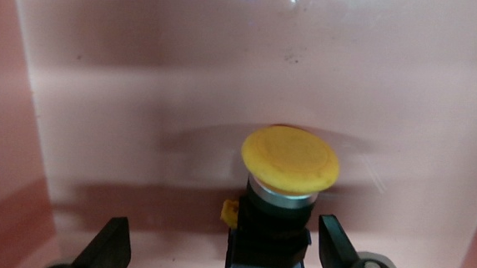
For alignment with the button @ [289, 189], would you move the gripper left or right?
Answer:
It's right for the button @ [289, 189].
